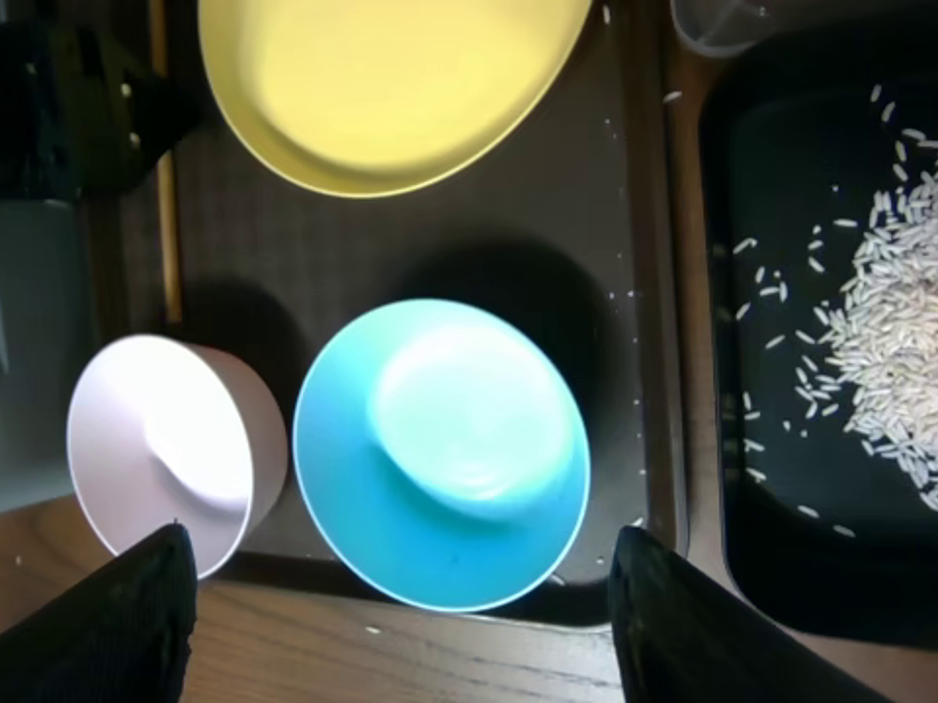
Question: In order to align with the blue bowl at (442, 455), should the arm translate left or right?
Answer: Right

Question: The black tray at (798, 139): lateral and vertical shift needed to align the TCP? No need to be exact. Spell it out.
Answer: Right by fourteen centimetres; up by five centimetres

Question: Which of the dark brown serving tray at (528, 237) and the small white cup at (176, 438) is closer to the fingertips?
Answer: The dark brown serving tray

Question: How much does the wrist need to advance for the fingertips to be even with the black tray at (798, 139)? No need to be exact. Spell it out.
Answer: Sixteen centimetres

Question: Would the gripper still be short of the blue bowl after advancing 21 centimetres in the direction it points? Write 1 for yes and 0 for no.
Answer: 0

